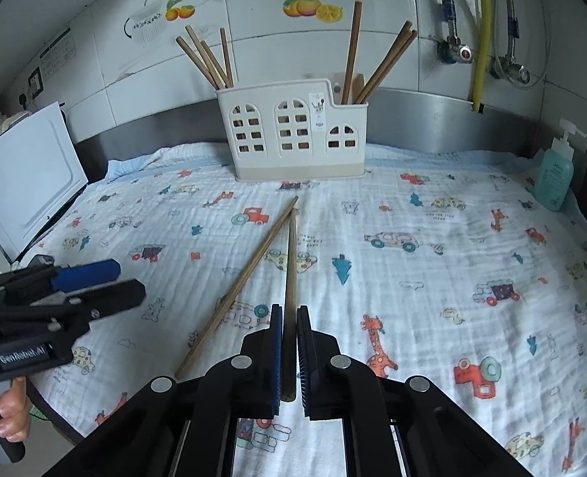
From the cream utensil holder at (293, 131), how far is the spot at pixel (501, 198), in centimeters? About 33cm.
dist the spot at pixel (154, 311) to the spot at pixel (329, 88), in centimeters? My estimate is 31cm.
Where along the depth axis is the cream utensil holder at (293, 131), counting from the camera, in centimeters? It's about 31cm away.
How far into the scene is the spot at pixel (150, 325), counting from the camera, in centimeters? Somewhere near 19cm.
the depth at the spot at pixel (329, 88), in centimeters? 27cm.
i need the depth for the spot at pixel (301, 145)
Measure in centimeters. The depth is 32cm.
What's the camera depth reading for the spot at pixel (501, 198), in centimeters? Approximately 29cm.
